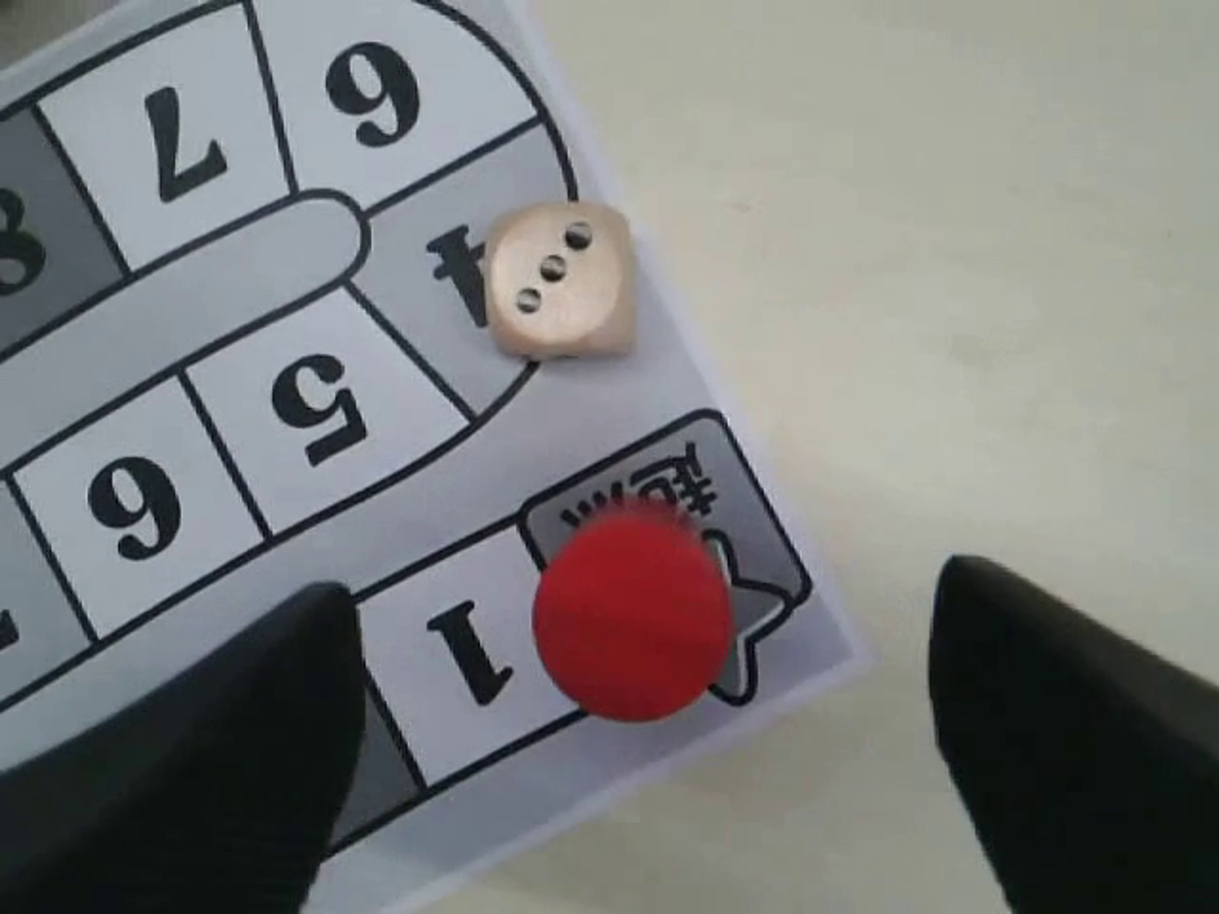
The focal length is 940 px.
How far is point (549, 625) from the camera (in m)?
0.162
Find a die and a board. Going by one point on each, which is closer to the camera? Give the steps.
Die: pixel (560, 258), depth ≈ 18.9 cm
Board: pixel (259, 398), depth ≈ 22.1 cm
Comparison: 18.9 < 22.1
Closer: die
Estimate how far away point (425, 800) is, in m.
0.218
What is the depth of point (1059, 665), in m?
0.089
